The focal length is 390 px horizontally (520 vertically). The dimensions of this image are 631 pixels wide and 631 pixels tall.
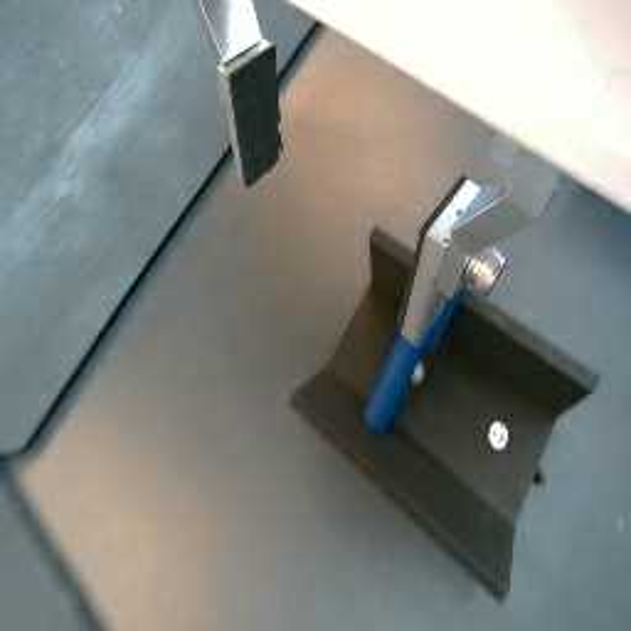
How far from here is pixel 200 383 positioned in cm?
26.0

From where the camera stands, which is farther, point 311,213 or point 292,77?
point 292,77

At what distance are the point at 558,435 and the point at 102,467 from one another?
0.281 m

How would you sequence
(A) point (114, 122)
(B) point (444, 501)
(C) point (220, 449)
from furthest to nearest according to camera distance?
(A) point (114, 122), (C) point (220, 449), (B) point (444, 501)

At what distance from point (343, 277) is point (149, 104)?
173 millimetres

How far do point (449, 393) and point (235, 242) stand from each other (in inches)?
6.65

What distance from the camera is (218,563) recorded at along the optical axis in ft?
0.735

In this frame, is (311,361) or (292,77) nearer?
(311,361)

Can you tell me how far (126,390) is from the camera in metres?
0.268

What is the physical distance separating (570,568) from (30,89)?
0.384m

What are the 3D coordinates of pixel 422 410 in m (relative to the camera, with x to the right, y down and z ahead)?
(0.066, 0.041, 0.222)

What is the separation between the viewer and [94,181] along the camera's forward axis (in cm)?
27.1

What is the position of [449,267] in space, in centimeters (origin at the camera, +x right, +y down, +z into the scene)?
(3.7, -0.9, 9.9)

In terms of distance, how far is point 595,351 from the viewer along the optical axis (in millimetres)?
221

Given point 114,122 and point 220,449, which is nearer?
point 220,449

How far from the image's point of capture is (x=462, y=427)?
21.5 cm

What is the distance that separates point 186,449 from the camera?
248mm

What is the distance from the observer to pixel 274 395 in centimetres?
24.8

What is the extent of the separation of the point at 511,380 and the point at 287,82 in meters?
0.248

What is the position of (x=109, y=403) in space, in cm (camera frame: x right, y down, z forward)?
(-13.9, 4.6, 26.8)

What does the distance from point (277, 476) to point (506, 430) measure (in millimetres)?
131

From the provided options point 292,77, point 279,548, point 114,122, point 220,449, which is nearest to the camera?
point 279,548

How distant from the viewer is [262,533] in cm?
22.4
